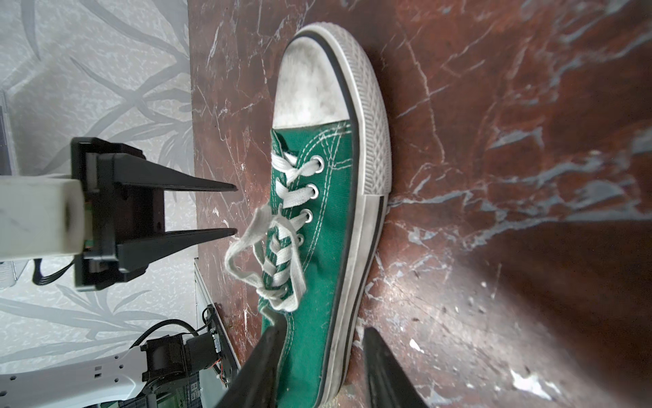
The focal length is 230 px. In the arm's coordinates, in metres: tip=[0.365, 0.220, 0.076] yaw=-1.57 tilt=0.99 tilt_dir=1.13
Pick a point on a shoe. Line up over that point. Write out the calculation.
Shoe: pixel (318, 224)
Where the gripper would land: (407, 290)
Offset right in the picture: about -0.045 m
Offset up in the picture: about 0.033 m
Picture right, in the arm's axes = (cos(yaw), sin(yaw)) = (cos(-1.57), sin(-1.57)) = (0.001, -1.000)
Picture up, in the arm's axes = (-sin(yaw), cos(yaw)) = (1.000, 0.001)
Move = offset right * picture right + offset up * picture up = -0.045 * (0.001, -1.000) + 0.033 * (1.000, 0.001) = (0.033, 0.045) m
New position = tip + move = (0.365, 0.220) + (0.033, 0.045) = (0.398, 0.265) m
Distance to move = sqrt(0.033^2 + 0.045^2) = 0.056 m
Lined up to begin with (within 0.02 m)? 0.056 >= 0.02, so no
